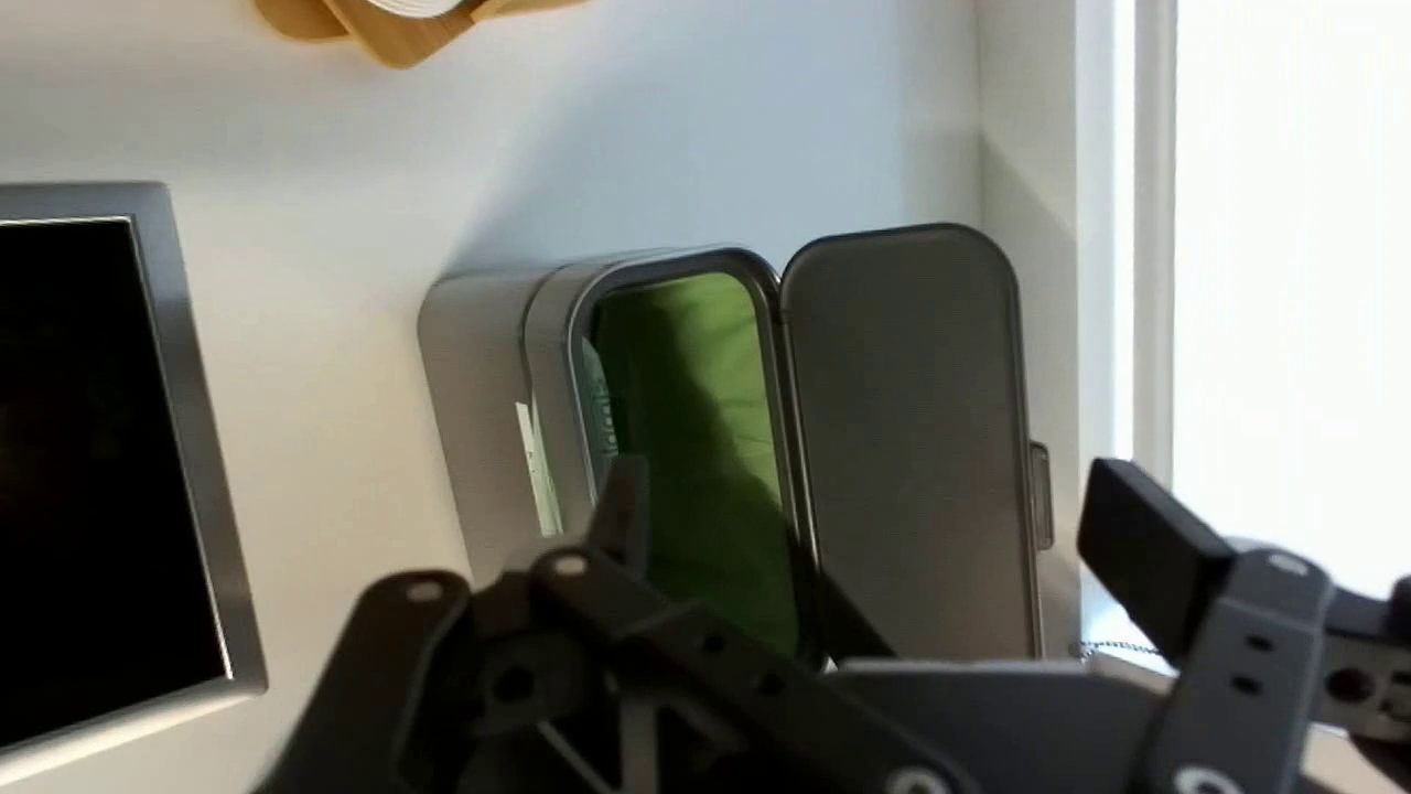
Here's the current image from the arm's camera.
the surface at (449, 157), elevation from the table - 0.000 meters
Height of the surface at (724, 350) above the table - 0.182 meters
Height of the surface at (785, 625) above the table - 0.203 meters
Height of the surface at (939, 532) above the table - 0.293 meters
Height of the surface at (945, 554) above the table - 0.295 meters
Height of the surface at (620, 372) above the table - 0.070 meters
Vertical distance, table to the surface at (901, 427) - 0.280 meters
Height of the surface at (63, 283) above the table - 0.000 meters
